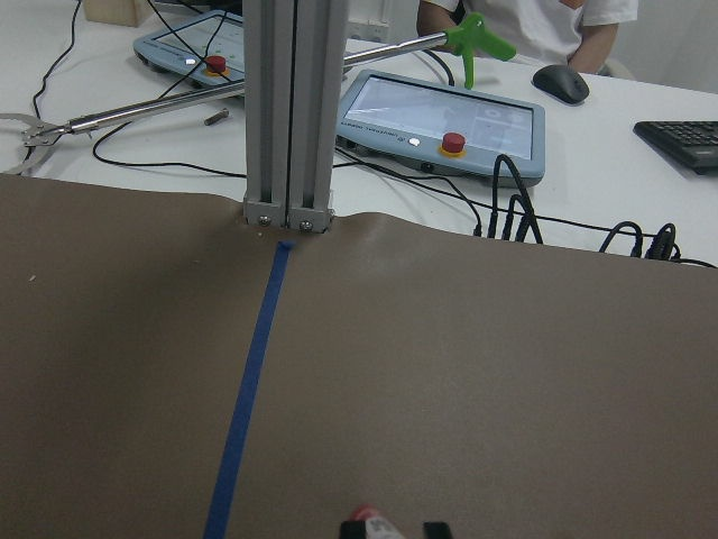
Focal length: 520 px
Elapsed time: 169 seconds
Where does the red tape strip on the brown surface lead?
The tape strip is blue, not red, and it leads up to the base of the upright metal post.
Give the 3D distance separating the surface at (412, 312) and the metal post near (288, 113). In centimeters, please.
approx. 16.3 cm
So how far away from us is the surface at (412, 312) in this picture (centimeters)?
approx. 37.7 cm
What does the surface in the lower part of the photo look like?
It is a flat, plain brown surface with a strip of tape on it.
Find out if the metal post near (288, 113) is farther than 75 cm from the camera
no
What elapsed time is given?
169 seconds
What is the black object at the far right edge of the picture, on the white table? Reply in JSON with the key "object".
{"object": "keyboard"}
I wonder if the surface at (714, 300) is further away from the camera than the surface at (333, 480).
yes
